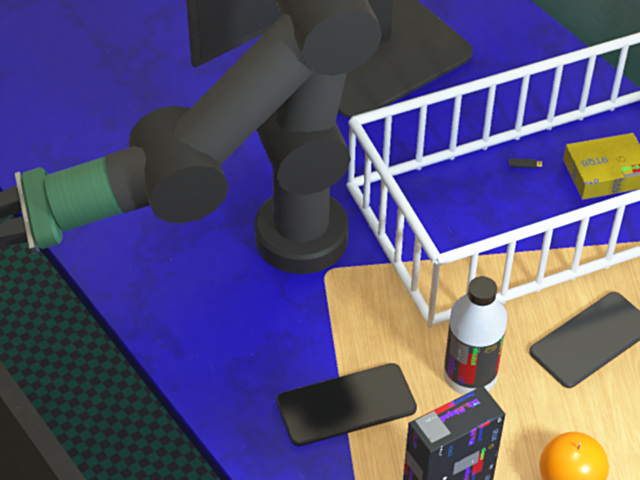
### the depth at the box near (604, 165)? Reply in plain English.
The camera's distance to the box near (604, 165) comes out to 182 centimeters.

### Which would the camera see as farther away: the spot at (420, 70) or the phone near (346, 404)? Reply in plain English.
As for the spot at (420, 70) and the phone near (346, 404), the farther away is the spot at (420, 70).

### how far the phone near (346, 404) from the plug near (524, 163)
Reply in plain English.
The actual distance between the phone near (346, 404) and the plug near (524, 163) is close to 43 centimeters.

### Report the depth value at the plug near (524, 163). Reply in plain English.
The camera's distance to the plug near (524, 163) comes out to 185 centimeters.

